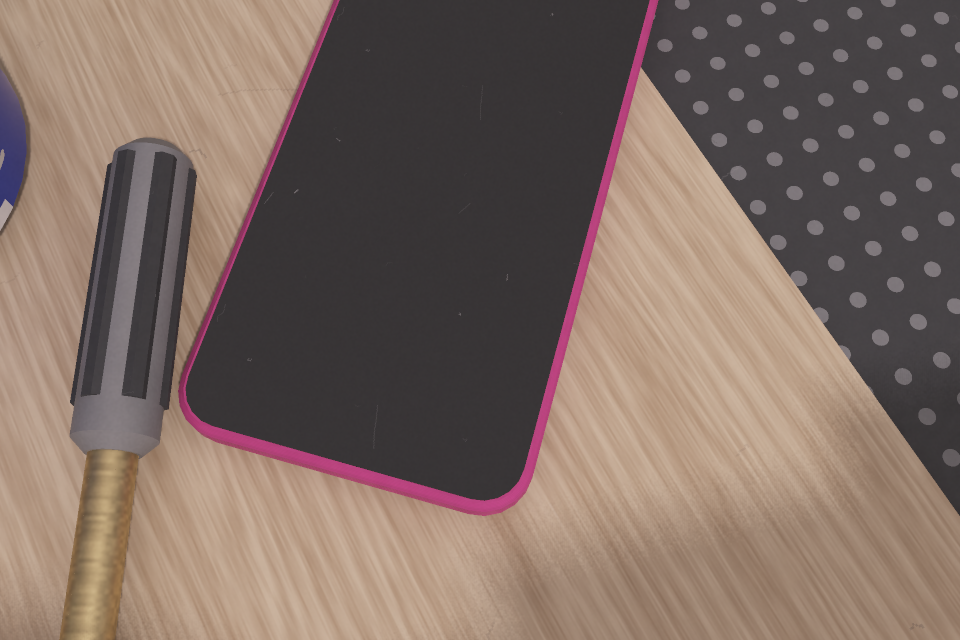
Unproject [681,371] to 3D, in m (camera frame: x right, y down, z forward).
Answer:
(0.043, 0.011, 0.207)

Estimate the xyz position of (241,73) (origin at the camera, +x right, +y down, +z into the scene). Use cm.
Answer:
(-5.8, -6.0, 23.3)

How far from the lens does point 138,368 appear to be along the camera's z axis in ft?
0.622

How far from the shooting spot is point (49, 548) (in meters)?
0.194

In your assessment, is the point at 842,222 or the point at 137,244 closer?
the point at 137,244

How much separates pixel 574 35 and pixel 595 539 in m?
0.116

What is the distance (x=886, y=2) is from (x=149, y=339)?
19.5cm

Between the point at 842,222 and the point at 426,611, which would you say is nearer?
the point at 426,611

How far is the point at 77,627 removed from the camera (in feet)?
0.575

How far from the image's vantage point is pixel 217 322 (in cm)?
20.2

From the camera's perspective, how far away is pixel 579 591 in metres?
0.191

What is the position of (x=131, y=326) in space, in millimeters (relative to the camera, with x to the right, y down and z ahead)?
(-70, 1, 192)

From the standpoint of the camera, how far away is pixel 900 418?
0.205m

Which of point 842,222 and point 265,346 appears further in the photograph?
point 842,222

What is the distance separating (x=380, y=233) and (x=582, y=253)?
44 millimetres

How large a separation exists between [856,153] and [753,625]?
112mm

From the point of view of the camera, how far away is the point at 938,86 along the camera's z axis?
234 mm

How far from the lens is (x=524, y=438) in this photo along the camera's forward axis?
19.3cm

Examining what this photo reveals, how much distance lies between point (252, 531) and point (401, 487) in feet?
0.106

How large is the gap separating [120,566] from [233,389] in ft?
0.131

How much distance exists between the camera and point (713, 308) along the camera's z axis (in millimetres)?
212
